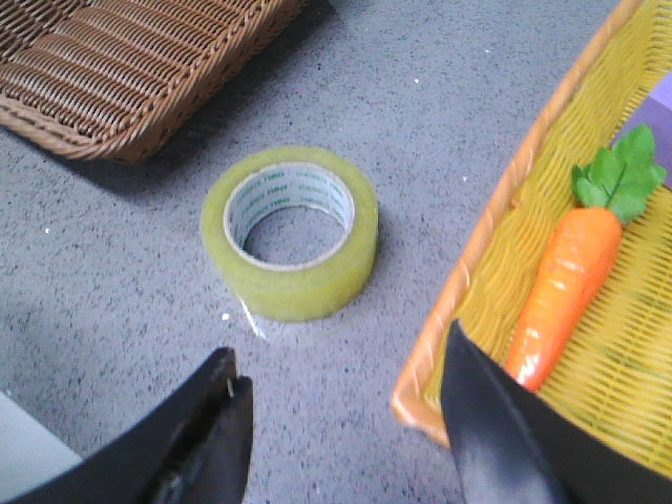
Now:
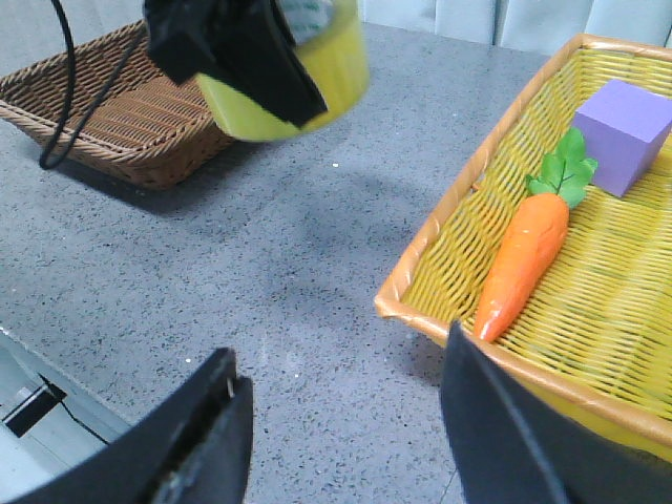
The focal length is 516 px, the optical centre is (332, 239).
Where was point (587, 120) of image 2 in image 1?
[661, 110]
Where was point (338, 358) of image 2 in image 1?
[345, 410]
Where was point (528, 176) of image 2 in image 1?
[576, 169]
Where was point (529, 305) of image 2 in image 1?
[565, 350]
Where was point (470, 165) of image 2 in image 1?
[510, 173]
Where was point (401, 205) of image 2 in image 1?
[419, 193]
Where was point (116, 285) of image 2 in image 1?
[91, 303]
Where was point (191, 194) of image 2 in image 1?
[170, 172]
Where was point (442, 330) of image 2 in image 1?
hidden
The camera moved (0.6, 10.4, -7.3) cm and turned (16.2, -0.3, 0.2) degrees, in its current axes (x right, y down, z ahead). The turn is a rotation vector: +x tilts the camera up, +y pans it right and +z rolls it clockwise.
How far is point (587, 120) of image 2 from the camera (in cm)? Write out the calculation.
In image 1: (661, 110)
Lens distortion: small
With the camera's turn undone = (661, 110) rotated by (-16.2, 0.3, -0.2) degrees = (655, 257)
Shift in y = 257 - 120 = 137 px
Pixels from centre = 257 - 239 = 18 px
Depth = (focal length · move down - pixels from centre · move ahead) / shift = (516 · 10.4 - 18 · (-7.3)) / 137 = (5366.4 - (-131.4)) / 137 = 5497.8 / 137 = 40.1 cm
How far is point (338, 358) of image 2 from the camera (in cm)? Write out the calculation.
In image 1: (345, 410)
Lens distortion: small
With the camera's turn undone = (345, 410) rotated by (-16.2, 0.3, -0.2) degrees = (351, 594)
Shift in y = 594 - 358 = 236 px
Pixels from centre = 594 - 239 = 355 px
Depth = (focal length · move down - pixels from centre · move ahead) / shift = (516 · 10.4 - 355 · (-7.3)) / 236 = (5366.4 - (-2591.5)) / 236 = 7957.9 / 236 = 33.7 cm
